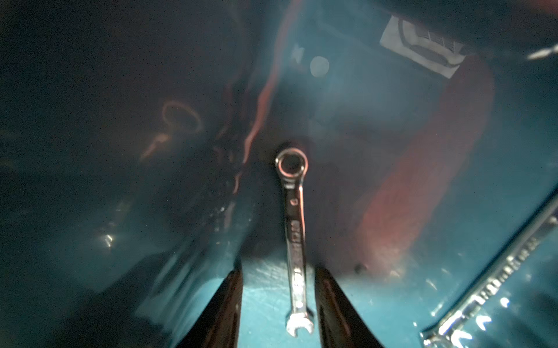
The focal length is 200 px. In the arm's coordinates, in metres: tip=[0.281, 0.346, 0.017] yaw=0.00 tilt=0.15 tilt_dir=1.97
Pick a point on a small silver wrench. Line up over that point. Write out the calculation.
Small silver wrench: pixel (294, 240)
Where the gripper would land: (277, 280)
Gap right in the picture: about 0.008 m
Gap up in the picture: about 0.023 m
Picture right, in the arm's axes = (cos(yaw), sin(yaw)) = (cos(0.00), sin(0.00)) = (1.000, 0.000)
Picture up, in the arm's axes = (-sin(yaw), cos(yaw)) = (0.000, 1.000)
Move = gap right * picture right + gap up * picture up = 0.008 * (1.000, 0.000) + 0.023 * (0.000, 1.000) = (0.008, 0.023) m
New position = tip + move = (0.281, 0.346) + (0.008, 0.023) = (0.289, 0.369) m
Length of the move = sqrt(0.008^2 + 0.023^2) = 0.024 m
Lined up already (within 0.02 m)? 0.024 >= 0.02, so no
